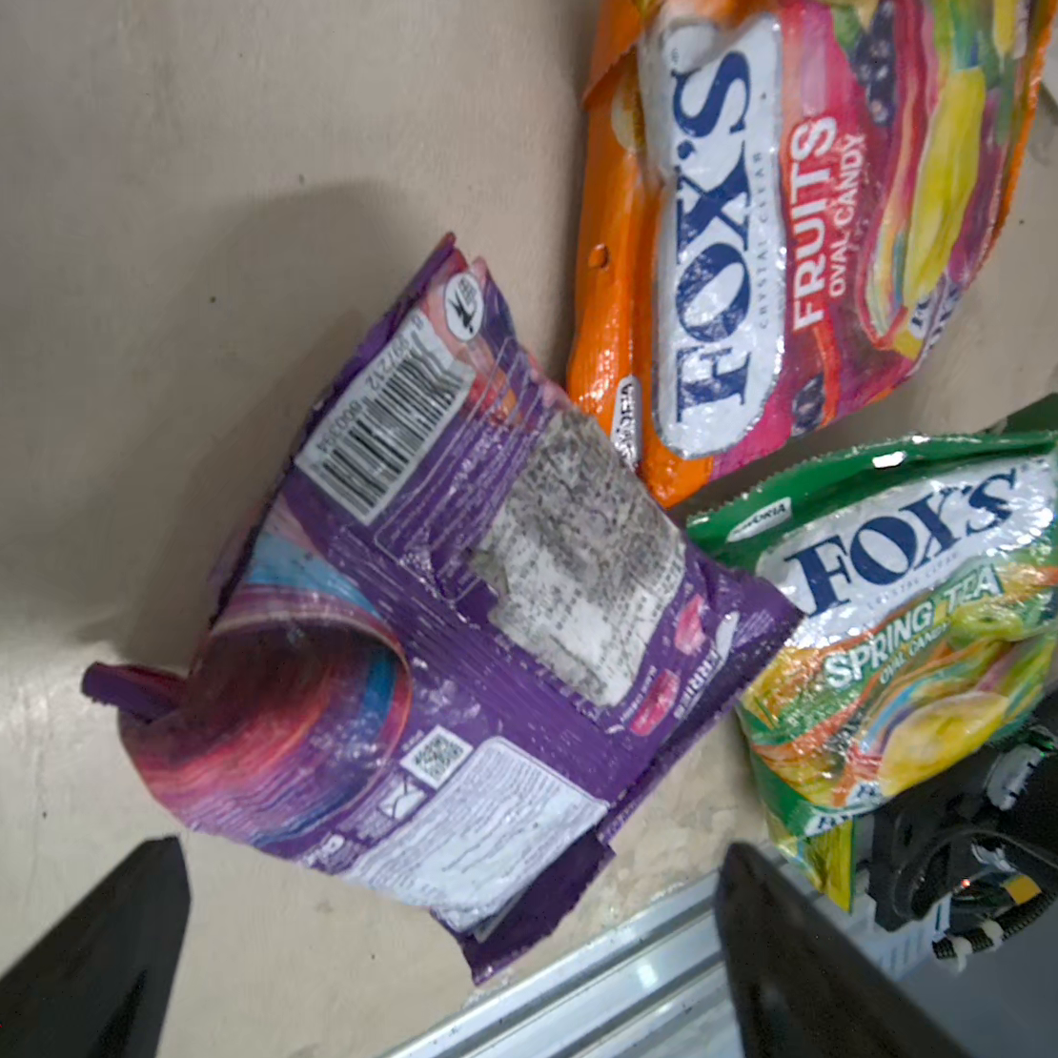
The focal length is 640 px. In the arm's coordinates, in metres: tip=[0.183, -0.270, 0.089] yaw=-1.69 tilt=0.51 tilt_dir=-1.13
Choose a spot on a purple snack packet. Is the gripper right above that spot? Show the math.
Purple snack packet: at (478, 644)
Spot straight below the gripper: (371, 744)
Error right in the image ≈ 0.023 m
Error up in the image ≈ 0.017 m
Image right, in the arm's axes = (cos(yaw), sin(yaw)) = (cos(-1.69), sin(-1.69)) = (-0.119, -0.993)
Image up, in the arm's axes = (-sin(yaw), cos(yaw)) = (0.993, -0.119)
Move = error right * image right + error up * image up = 0.023 * (-0.119, -0.993) + 0.017 * (0.993, -0.119) = (0.014, -0.025) m
Goal = tip + move = (0.183, -0.270) + (0.014, -0.025) = (0.197, -0.295) m
Length of the move = sqrt(0.014^2 + (-0.025)^2) = 0.029 m
Lined up (within 0.02 m)? 0.029 >= 0.02, so no
